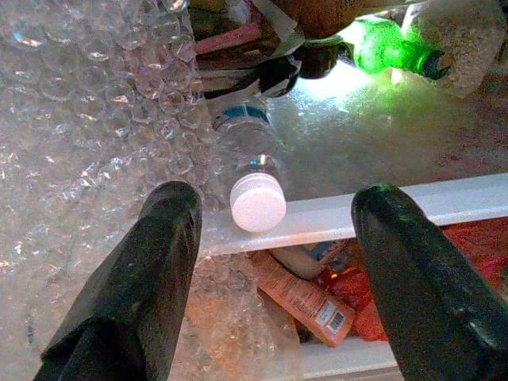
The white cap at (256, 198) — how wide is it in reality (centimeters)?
About 2.9 centimeters across.
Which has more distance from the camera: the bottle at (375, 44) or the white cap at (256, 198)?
The bottle is further.
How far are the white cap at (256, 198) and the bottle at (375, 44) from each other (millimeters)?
It's about 353 millimeters.
